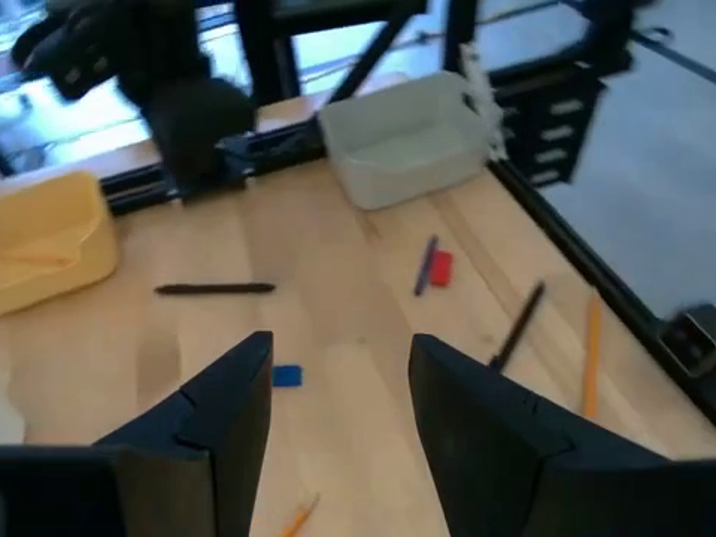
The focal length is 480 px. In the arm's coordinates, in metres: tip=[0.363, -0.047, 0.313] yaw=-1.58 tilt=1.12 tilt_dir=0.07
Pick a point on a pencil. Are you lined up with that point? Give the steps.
Pencil: pixel (588, 400)
Where the gripper would land, going straight down: below the image
Error right in the image ~ 0.190 m
Error up in the image ~ 0.145 m
Image right, in the arm's axes = (cos(yaw), sin(yaw)) = (cos(-1.58), sin(-1.58)) = (-0.009, -1.000)
Image up, in the arm's axes = (-sin(yaw), cos(yaw)) = (1.000, -0.009)
Move = error right * image right + error up * image up = 0.190 * (-0.009, -1.000) + 0.145 * (1.000, -0.009) = (0.143, -0.191) m
Goal = tip + move = (0.363, -0.047) + (0.143, -0.191) = (0.506, -0.238) m
Length of the move = sqrt(0.143**2 + (-0.191)**2) = 0.239 m
Lined up (within 0.02 m)? 0.239 >= 0.02, so no
